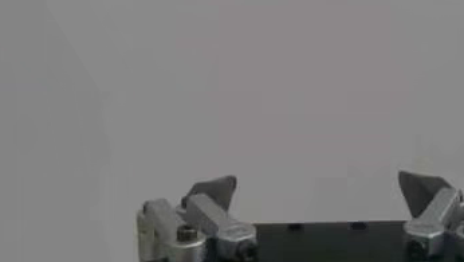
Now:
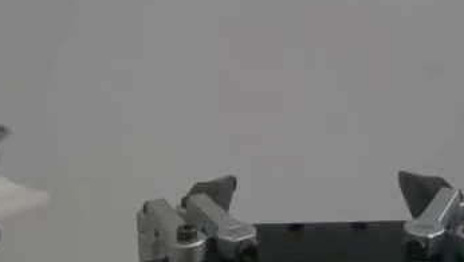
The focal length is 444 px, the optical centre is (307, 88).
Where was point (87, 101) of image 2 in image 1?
[103, 213]
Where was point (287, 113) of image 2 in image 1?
hidden
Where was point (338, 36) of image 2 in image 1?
[399, 159]
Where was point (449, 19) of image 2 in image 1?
out of view
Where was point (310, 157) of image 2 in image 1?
out of view
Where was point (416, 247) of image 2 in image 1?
on the gripper
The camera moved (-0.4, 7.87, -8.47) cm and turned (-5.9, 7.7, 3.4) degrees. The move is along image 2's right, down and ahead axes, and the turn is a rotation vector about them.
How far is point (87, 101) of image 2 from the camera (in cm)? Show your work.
In image 1: (103, 213)
Lens distortion: small
Without the rotation = (103, 213) rotated by (5.9, -7.7, -3.4) degrees = (39, 186)
Parallax in y = 186 - 101 = 85 px
Pixels from centre = 186 - 88 = 98 px
Depth = (focal length * move down - pixels from centre * move ahead) / parallax = (444 * 7.87 - 98 * (-8.47)) / 85 = (3494.28 - (-830.06)) / 85 = 4324.34 / 85 = 50.9 cm
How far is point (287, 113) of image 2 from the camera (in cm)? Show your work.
In image 1: hidden, so can't triangulate
Depth by eye: about 50.4 cm
